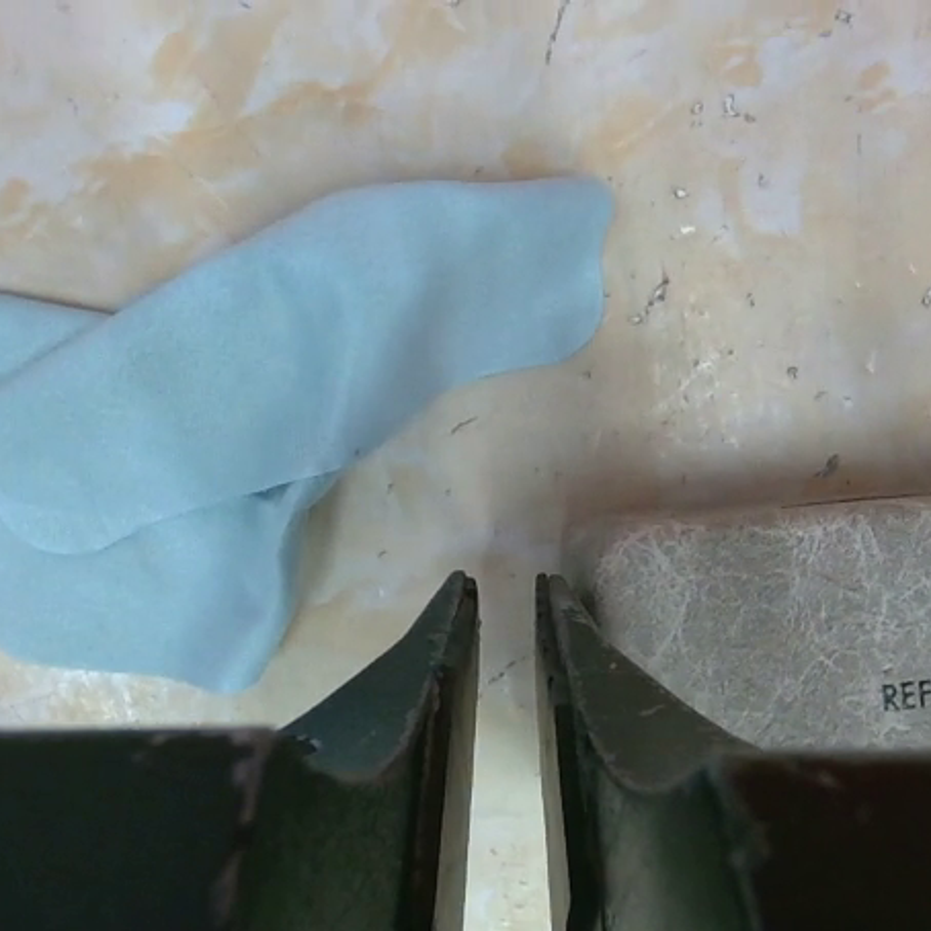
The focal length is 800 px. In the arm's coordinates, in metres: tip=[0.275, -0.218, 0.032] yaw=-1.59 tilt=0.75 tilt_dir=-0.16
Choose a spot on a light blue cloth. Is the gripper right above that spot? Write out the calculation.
Light blue cloth: at (152, 446)
Spot straight below the gripper: (497, 573)
Error right in the image ≈ -0.065 m
Error up in the image ≈ 0.029 m
Image right, in the arm's axes = (cos(yaw), sin(yaw)) = (cos(-1.59), sin(-1.59)) = (-0.019, -1.000)
Image up, in the arm's axes = (-sin(yaw), cos(yaw)) = (1.000, -0.019)
Move = error right × image right + error up × image up = -0.065 × (-0.019, -1.000) + 0.029 × (1.000, -0.019) = (0.030, 0.064) m
New position = tip + move = (0.275, -0.218) + (0.030, 0.064) = (0.305, -0.154) m
Distance to move = √(0.030² + 0.064²) = 0.071 m
Lined up (within 0.02 m)? 0.071 ≥ 0.02, so no
